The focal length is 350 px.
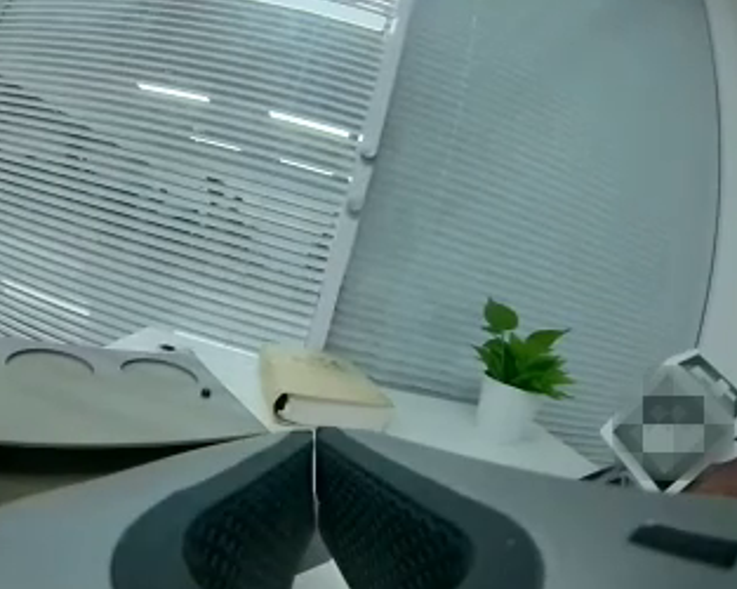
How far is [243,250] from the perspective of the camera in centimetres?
64.0

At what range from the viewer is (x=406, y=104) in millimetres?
672

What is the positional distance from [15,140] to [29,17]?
1.121 ft

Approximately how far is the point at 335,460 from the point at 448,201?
0.67m

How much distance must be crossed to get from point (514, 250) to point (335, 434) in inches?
28.57

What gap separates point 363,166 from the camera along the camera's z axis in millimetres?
656

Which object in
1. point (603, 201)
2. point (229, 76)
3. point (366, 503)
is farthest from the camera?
point (603, 201)

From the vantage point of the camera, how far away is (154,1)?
541 millimetres

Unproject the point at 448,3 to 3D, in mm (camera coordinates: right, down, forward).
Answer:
(206, -657, 666)

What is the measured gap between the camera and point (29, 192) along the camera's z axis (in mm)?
538

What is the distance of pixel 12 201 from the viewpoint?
0.53m

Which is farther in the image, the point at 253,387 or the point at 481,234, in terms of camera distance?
the point at 481,234

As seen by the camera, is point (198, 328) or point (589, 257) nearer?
point (198, 328)

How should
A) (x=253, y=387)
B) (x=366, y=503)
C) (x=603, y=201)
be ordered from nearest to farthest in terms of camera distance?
(x=366, y=503), (x=253, y=387), (x=603, y=201)

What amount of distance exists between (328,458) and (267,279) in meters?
0.58

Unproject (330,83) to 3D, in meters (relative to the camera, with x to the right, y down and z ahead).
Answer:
(-0.066, -0.422, 0.637)

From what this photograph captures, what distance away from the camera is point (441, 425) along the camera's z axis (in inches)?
22.87

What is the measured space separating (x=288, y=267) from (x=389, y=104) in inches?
15.32

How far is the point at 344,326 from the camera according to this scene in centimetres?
69.5

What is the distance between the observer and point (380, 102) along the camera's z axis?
2.140ft

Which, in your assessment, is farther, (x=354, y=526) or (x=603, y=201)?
(x=603, y=201)

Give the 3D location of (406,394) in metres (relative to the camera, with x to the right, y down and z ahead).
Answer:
(0.077, 0.200, 0.707)

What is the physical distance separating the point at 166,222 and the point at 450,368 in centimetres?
64.8
